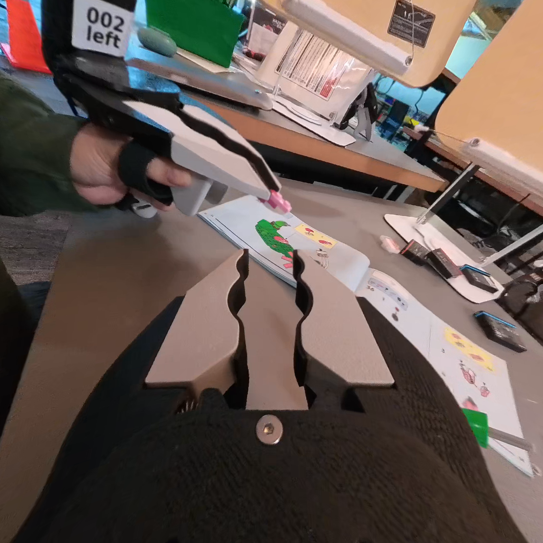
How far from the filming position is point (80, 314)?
0.497 feet

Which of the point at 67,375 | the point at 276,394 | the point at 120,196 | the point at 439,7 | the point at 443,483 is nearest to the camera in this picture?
the point at 443,483

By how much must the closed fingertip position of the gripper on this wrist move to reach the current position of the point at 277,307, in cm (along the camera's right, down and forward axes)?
(0.6, 4.7, 6.1)

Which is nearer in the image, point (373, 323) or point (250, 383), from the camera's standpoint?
point (373, 323)

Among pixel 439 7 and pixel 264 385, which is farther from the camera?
pixel 439 7

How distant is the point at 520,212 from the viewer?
4.170ft

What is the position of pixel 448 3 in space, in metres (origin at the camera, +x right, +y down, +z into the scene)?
(0.266, -0.403, 0.342)

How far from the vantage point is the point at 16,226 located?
0.929 m

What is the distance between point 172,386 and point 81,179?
0.198 m

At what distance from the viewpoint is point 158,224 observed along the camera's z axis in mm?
232

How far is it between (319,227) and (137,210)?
0.239 metres

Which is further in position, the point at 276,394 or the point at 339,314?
the point at 276,394

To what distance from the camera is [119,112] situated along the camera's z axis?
0.415 feet

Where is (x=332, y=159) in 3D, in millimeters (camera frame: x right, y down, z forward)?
(116, -213, 432)

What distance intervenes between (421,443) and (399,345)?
28 millimetres

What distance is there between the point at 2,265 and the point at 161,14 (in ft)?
2.071

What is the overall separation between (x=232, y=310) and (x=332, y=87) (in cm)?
60.6

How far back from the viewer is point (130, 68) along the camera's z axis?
17.2cm

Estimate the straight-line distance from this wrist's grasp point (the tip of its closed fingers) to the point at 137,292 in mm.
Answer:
110

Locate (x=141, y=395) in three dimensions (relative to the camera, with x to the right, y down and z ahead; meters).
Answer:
(-0.034, 0.033, 0.060)

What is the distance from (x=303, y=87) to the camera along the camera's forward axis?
1.754 feet

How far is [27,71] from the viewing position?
1.870 m

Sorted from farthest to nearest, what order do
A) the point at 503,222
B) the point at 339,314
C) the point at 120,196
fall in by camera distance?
1. the point at 503,222
2. the point at 120,196
3. the point at 339,314

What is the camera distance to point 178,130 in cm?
13.7

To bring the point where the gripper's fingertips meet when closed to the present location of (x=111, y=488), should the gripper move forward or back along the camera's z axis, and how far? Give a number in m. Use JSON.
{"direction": "back", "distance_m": 0.111}

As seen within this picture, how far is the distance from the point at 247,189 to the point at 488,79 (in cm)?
44.8

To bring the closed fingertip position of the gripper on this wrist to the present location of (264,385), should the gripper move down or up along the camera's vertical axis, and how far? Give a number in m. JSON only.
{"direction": "down", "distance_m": 0.094}
